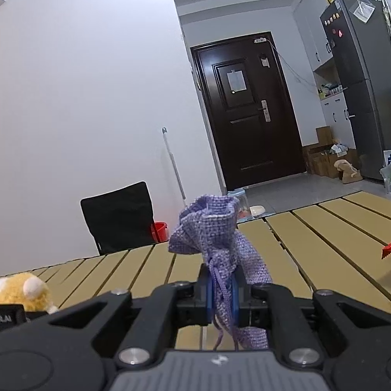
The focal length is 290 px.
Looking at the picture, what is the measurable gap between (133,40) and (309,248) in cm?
177.4

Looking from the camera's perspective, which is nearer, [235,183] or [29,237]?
[29,237]

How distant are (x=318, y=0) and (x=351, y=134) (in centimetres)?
172.6

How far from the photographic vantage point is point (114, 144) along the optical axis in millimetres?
1761

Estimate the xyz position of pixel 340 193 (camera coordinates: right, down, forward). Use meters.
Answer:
(1.321, -0.019, 2.417)

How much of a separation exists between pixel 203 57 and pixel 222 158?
4.905ft

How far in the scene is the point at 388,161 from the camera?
196.8 cm

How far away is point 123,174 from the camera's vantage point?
1.784 meters

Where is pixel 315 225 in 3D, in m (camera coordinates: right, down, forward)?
(0.194, 0.049, 0.439)

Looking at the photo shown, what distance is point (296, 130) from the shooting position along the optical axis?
12.597 feet

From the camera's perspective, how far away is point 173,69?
5.483ft

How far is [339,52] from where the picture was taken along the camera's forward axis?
228.9 centimetres

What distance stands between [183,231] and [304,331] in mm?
86

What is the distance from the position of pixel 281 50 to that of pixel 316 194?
91.46 inches

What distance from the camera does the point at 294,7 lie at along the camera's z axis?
11.063 ft

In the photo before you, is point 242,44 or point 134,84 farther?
point 242,44

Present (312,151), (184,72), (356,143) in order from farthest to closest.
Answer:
(312,151)
(356,143)
(184,72)

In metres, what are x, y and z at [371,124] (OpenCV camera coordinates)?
(1.535, -0.647, 2.156)

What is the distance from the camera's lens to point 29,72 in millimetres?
1713

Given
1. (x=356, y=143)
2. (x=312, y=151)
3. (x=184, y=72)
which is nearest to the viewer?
(x=184, y=72)

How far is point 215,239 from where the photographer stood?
0.128 m

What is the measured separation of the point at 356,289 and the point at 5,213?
2.312 meters

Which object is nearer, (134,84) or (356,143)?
(134,84)
